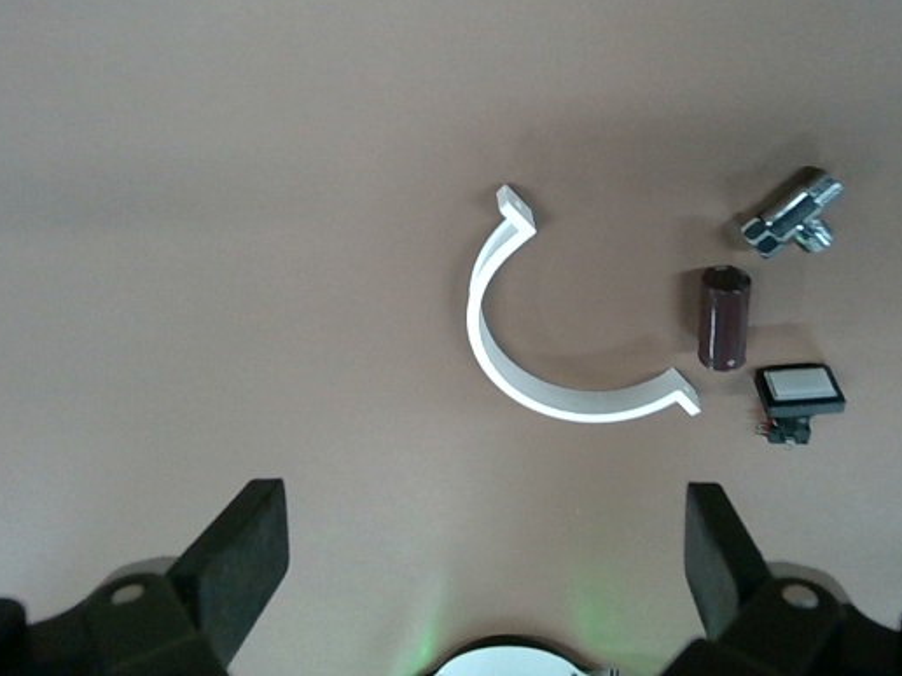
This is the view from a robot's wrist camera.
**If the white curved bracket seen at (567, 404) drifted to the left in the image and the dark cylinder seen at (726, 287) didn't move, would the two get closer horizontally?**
no

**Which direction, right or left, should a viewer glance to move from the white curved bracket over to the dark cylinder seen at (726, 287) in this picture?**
right

